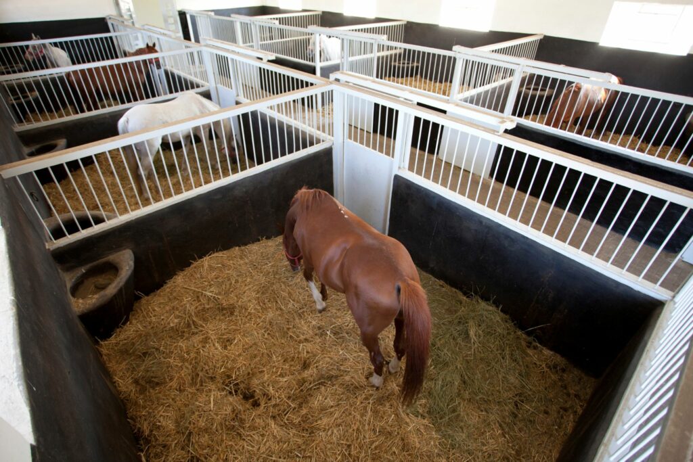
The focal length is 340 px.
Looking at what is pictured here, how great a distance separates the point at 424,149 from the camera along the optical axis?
4207 millimetres

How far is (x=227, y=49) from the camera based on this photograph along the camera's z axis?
3842mm

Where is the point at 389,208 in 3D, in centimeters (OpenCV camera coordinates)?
(36, -19, 282)

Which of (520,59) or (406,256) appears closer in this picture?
(406,256)

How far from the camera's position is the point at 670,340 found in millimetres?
1212

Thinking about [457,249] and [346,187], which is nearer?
[457,249]

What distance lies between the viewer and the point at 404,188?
102 inches

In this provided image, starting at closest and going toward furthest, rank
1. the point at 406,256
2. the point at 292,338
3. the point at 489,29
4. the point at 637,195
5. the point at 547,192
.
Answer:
the point at 406,256 < the point at 292,338 < the point at 637,195 < the point at 547,192 < the point at 489,29

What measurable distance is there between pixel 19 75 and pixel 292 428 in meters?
4.29

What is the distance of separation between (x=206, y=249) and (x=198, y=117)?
1016 millimetres

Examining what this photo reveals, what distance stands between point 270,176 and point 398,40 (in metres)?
6.02

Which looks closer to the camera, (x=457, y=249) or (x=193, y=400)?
(x=193, y=400)

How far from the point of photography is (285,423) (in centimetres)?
182

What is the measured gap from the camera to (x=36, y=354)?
33.6 inches

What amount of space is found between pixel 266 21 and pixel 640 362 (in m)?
6.49

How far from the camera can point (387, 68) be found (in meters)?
6.22

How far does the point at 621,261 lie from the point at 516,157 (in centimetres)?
140

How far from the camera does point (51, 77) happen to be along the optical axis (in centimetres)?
481

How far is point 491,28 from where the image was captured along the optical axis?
5910 millimetres

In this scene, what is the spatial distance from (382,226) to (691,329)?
214 cm

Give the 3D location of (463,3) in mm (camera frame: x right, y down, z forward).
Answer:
(2099, -4077, 6039)

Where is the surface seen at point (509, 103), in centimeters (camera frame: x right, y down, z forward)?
(167, -132, 347)

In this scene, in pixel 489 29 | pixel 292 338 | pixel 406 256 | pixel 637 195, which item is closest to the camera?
pixel 406 256
